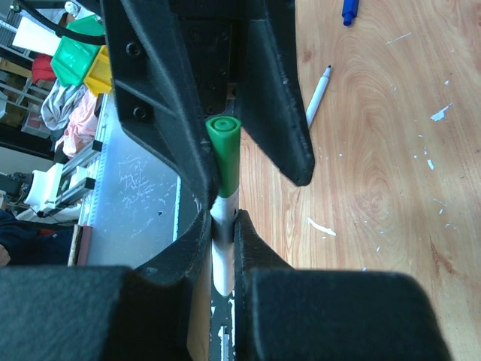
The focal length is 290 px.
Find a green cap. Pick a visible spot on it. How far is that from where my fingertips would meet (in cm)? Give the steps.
Where the fingertips would meet: at (225, 217), depth ≈ 14.9 cm
Green cap: at (222, 128), depth ≈ 10.0 cm
Ahead = object depth − fingertip depth = 10.0 − 14.9 = -4.9 cm
Right of the fingertips ≈ 0.1 cm
Down from the fingertips ≈ -3.7 cm
Distance = √(ahead² + right² + down²) = √((-4.9)² + 0.1² + (-3.7)²) = 6.1 cm
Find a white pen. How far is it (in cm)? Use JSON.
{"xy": [321, 86], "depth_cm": 32.0}
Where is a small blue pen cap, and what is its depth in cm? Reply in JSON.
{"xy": [351, 13], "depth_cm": 31.6}
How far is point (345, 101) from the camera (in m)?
0.301
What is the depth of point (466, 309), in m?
0.193
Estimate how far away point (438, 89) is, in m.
0.241
